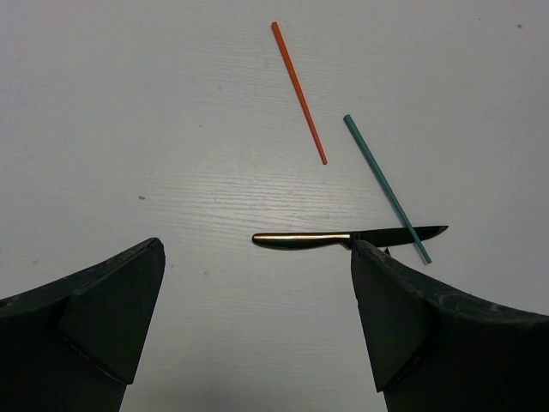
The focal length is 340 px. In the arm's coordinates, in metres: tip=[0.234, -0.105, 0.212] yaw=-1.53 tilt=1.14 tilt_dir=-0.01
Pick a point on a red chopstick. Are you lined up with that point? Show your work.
Red chopstick: pixel (275, 27)
Going straight down, the gripper lands at: (240, 274)
Gap right in the picture: about 0.034 m
Gap up in the picture: about 0.295 m
Picture right, in the arm's axes = (cos(yaw), sin(yaw)) = (cos(-1.53), sin(-1.53)) = (0.041, -0.999)
Picture up, in the arm's axes = (-sin(yaw), cos(yaw)) = (0.999, 0.041)
Move = gap right * picture right + gap up * picture up = 0.034 * (0.041, -0.999) + 0.295 * (0.999, 0.041) = (0.296, -0.022) m
New position = tip + move = (0.234, -0.105) + (0.296, -0.022) = (0.530, -0.127) m
Distance to move = sqrt(0.296^2 + (-0.022)^2) = 0.297 m
Lined up (within 0.02 m)? 0.297 >= 0.02, so no
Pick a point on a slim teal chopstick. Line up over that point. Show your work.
Slim teal chopstick: pixel (347, 119)
Going straight down, the gripper lands at: (240, 274)
Gap right in the picture: about 0.118 m
Gap up in the picture: about 0.176 m
Picture right, in the arm's axes = (cos(yaw), sin(yaw)) = (cos(-1.53), sin(-1.53)) = (0.041, -0.999)
Picture up, in the arm's axes = (-sin(yaw), cos(yaw)) = (0.999, 0.041)
Move = gap right * picture right + gap up * picture up = 0.118 * (0.041, -0.999) + 0.176 * (0.999, 0.041) = (0.181, -0.111) m
New position = tip + move = (0.234, -0.105) + (0.181, -0.111) = (0.415, -0.216) m
Distance to move = sqrt(0.181^2 + (-0.111)^2) = 0.212 m
Already lined up (within 0.02 m)? 0.212 >= 0.02, so no
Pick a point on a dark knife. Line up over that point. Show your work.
Dark knife: pixel (382, 238)
Going straight down, the gripper lands at: (240, 274)
Gap right in the picture: about 0.152 m
Gap up in the picture: about 0.040 m
Picture right, in the arm's axes = (cos(yaw), sin(yaw)) = (cos(-1.53), sin(-1.53)) = (0.041, -0.999)
Picture up, in the arm's axes = (-sin(yaw), cos(yaw)) = (0.999, 0.041)
Move = gap right * picture right + gap up * picture up = 0.152 * (0.041, -0.999) + 0.040 * (0.999, 0.041) = (0.046, -0.150) m
New position = tip + move = (0.234, -0.105) + (0.046, -0.150) = (0.280, -0.255) m
Distance to move = sqrt(0.046^2 + (-0.150)^2) = 0.157 m
Already lined up (within 0.02 m)? 0.157 >= 0.02, so no
